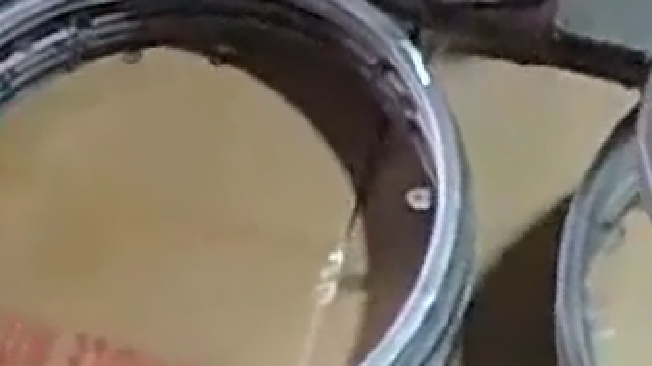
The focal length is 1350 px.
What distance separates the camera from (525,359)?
2.921ft

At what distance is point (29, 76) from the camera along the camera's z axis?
95.4 cm

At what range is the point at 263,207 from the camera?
107.0cm

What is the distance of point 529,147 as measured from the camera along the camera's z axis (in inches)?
37.88

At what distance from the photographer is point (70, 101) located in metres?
1.011

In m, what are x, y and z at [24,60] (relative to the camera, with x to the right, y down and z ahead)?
(-0.214, -0.087, 0.949)

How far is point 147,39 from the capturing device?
0.995 meters

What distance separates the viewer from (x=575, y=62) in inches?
38.01

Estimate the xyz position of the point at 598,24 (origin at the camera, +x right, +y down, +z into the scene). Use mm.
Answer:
(218, -127, 1096)

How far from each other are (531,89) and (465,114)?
1.96 inches

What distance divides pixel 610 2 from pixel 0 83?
0.488 m

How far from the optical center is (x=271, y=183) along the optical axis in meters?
1.071

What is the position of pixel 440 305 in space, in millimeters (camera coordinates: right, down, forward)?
(67, 72, 797)

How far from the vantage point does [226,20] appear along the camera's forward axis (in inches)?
38.67

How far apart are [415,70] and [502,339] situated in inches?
7.37
